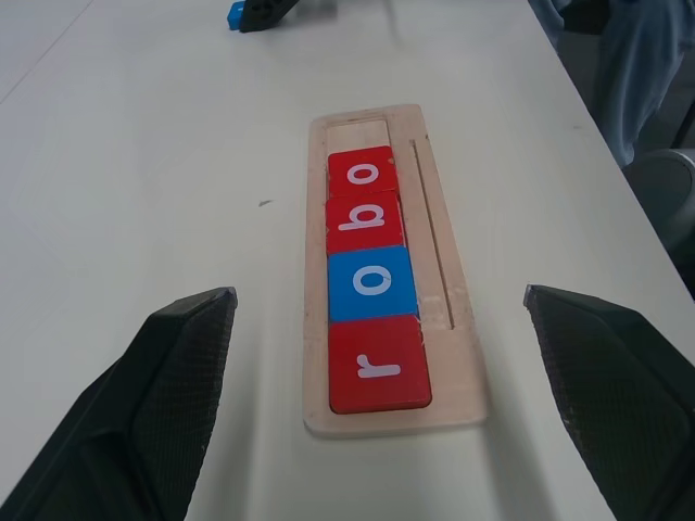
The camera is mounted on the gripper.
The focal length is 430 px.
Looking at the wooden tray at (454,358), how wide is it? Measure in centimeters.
5.5 centimeters.
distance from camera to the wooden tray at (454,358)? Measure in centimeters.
12.7 centimeters.
